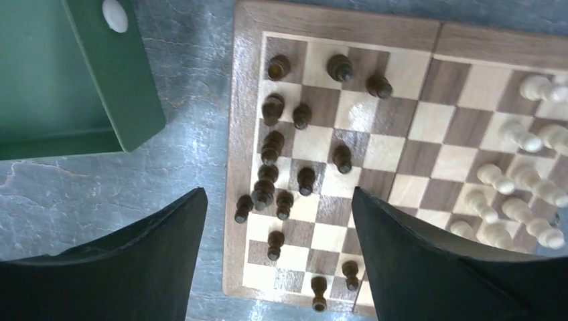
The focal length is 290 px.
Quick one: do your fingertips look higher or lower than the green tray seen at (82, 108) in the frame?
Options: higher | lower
lower
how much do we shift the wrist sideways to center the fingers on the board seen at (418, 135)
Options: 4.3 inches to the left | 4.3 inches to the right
4.3 inches to the right
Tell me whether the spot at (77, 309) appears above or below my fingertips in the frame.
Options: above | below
below
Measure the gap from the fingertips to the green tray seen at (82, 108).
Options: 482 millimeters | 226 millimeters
226 millimeters
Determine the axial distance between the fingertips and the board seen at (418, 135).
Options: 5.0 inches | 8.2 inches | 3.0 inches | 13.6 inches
3.0 inches
